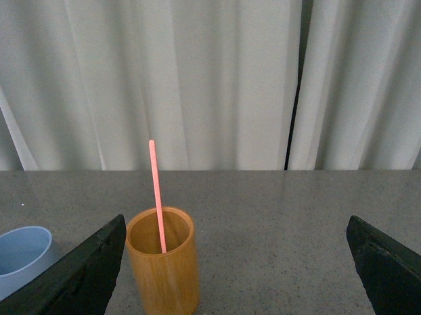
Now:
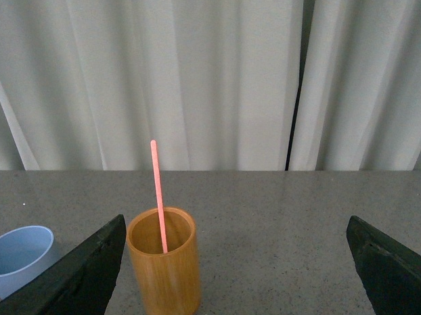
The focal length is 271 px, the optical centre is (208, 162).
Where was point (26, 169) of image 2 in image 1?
[25, 169]
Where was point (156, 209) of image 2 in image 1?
[154, 209]
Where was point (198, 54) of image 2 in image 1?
[197, 53]
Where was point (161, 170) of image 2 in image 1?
[160, 169]
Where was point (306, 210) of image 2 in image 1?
[306, 209]
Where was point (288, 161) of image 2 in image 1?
[287, 160]
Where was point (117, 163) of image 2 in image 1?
[116, 163]
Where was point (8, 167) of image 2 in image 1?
[7, 168]
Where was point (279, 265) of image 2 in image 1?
[278, 264]
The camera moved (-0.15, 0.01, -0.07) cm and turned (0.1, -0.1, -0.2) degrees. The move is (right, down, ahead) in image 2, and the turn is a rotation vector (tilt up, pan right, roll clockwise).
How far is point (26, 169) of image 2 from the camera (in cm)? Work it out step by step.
Match in image 1: (25, 169)
Lens distortion: small
With the camera's turn undone = (25, 169) rotated by (-0.1, 0.1, 0.2) degrees = (26, 169)
Parallax in x = 26 − 26 = 0 px, too small to triangulate
Depth ≈ 67.4 cm
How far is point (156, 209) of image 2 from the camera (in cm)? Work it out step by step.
Match in image 1: (154, 209)
Lens distortion: small
With the camera's turn undone = (154, 209) rotated by (-0.1, 0.1, 0.2) degrees = (154, 209)
Parallax in x = 154 − 156 = -2 px, too small to triangulate
Depth ≈ 33.5 cm
